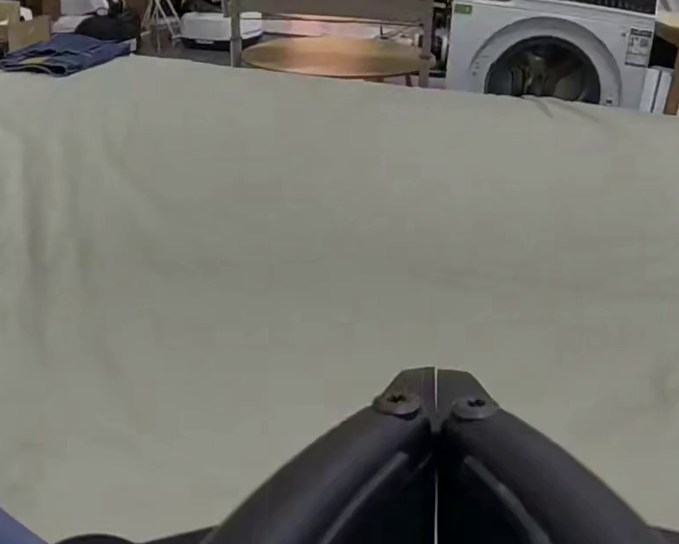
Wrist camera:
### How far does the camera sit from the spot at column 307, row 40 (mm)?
Depth: 1996 mm.

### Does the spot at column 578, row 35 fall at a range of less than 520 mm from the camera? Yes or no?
No

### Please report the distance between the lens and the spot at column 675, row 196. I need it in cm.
Maybe 53.6 cm.

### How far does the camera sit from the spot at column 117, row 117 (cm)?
Somewhere near 73.4 cm.

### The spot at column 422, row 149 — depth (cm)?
I'd estimate 66.1 cm.

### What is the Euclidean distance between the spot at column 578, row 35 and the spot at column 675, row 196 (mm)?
I'd say 831 mm.

